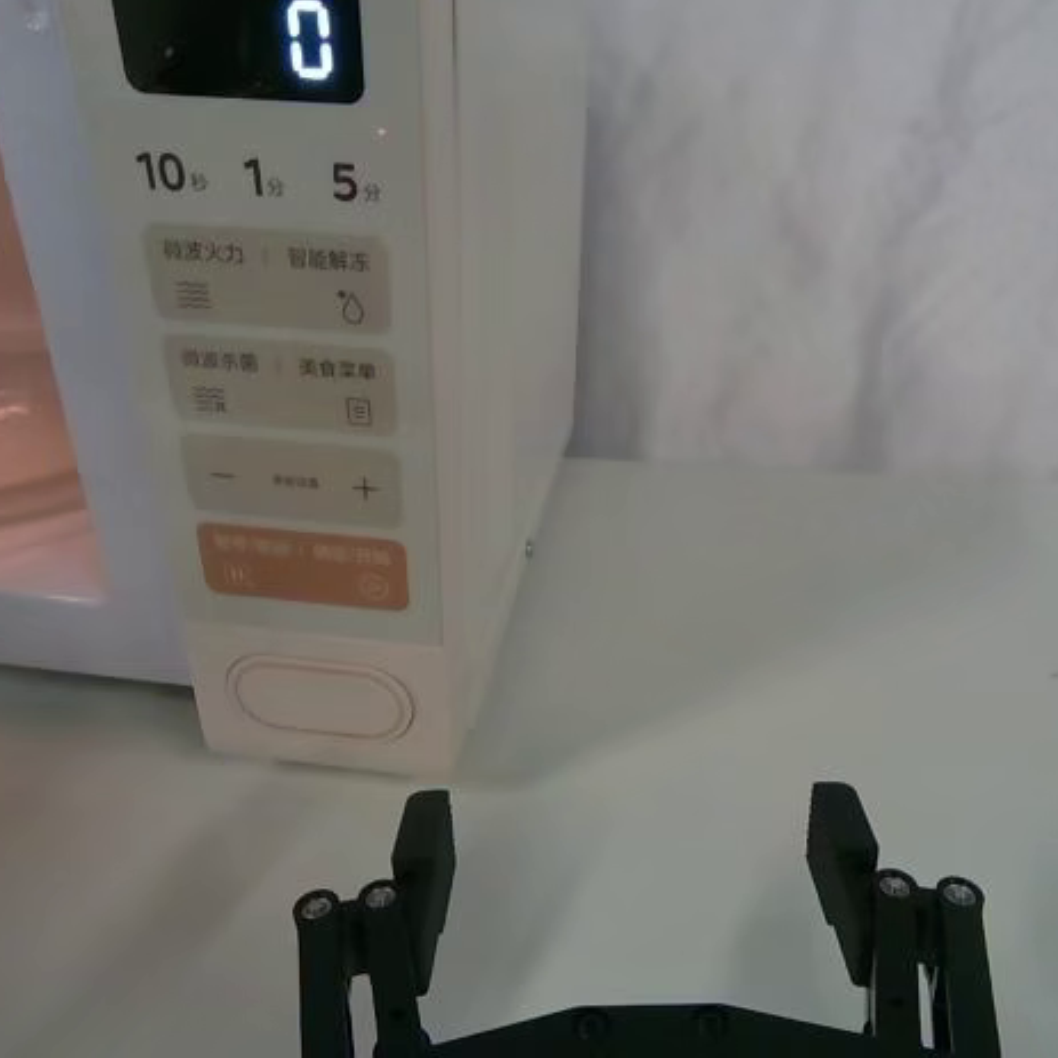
(1) what depth is the orange button at pixel 311,567 at
1. 245mm
2. 154mm
3. 619mm
4. 390mm
Solution: 1.
(2) Please tell me how long the orange button at pixel 311,567 is.
1. 58mm
2. 27mm
Solution: 1.
